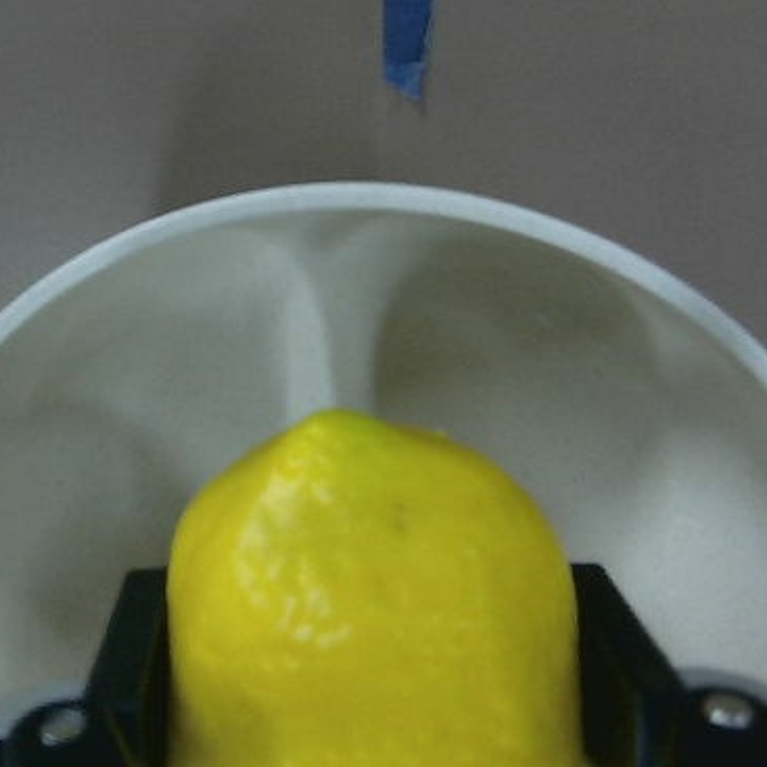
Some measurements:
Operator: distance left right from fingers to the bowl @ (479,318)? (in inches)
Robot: Compared with the fingertips, the bowl @ (479,318) sits off to the side by 1.1 inches right.
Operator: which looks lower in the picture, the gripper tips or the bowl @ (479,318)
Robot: In the picture, the gripper tips appear lower than the bowl @ (479,318).
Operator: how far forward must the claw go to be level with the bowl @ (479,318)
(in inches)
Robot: Ignoring sideways offset, the bowl @ (479,318) is ahead of the fingertips along the gripper's pointing direction by 1.8 inches.
